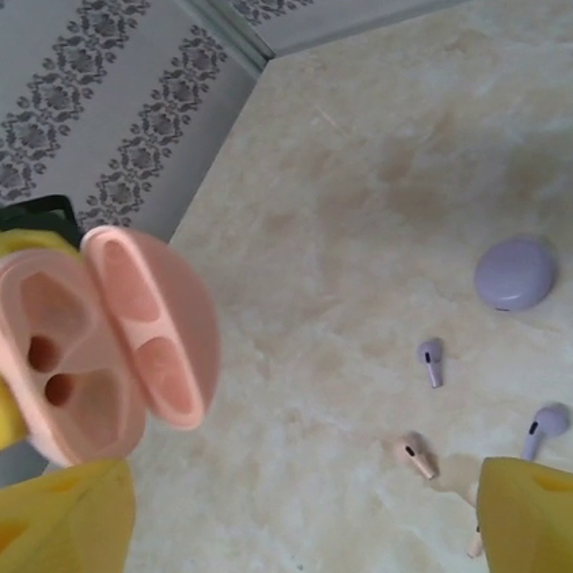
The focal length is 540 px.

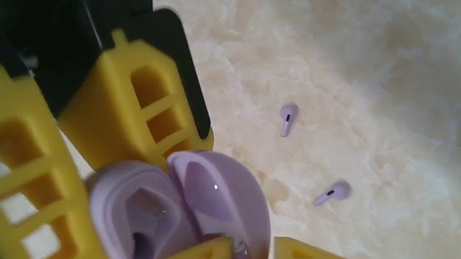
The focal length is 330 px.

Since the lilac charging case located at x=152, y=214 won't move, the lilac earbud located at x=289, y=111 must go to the left in the image to meet it.
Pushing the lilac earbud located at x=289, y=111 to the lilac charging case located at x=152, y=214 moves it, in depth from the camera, closer
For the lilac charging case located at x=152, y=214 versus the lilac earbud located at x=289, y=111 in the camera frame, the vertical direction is down.
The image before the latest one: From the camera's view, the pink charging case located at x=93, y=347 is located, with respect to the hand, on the left.
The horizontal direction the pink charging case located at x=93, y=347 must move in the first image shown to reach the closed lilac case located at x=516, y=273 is right.
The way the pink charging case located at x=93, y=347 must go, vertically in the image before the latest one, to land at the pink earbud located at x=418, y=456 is down.
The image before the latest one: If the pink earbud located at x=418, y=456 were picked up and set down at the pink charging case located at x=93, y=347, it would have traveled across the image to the left.
